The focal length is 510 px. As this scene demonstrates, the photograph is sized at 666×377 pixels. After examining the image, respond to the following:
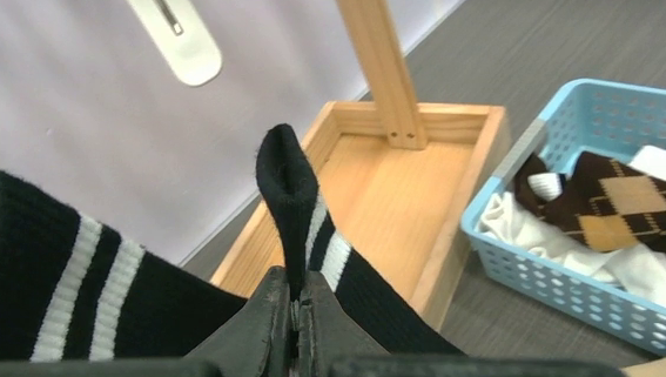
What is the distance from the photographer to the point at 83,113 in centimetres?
53.4

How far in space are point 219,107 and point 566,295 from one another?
17.48 inches

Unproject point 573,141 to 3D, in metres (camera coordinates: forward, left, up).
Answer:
(0.544, -0.249, 0.048)

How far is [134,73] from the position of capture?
0.56m

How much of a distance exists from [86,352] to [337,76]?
0.66m

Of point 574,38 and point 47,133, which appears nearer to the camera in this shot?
point 47,133

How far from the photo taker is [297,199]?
0.13m

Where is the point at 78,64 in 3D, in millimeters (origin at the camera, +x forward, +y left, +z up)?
(515, 264, 129)

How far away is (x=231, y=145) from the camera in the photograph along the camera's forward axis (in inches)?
26.44

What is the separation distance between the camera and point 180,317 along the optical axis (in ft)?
0.49

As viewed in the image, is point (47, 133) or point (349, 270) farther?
point (47, 133)

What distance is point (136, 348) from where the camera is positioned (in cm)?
13.9

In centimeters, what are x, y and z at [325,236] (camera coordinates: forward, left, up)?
(16.1, 0.2, -1.5)

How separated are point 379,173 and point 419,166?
4.9 cm

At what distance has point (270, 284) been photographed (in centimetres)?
12.4

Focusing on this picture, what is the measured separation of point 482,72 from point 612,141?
0.730ft

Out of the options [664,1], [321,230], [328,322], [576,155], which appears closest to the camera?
[328,322]

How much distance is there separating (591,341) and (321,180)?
358mm

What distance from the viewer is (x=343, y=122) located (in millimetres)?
690

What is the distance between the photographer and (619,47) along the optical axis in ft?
2.13

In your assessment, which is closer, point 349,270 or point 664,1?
point 349,270

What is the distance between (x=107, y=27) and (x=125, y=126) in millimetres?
107

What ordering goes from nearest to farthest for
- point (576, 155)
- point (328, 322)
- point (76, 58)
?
point (328, 322)
point (76, 58)
point (576, 155)
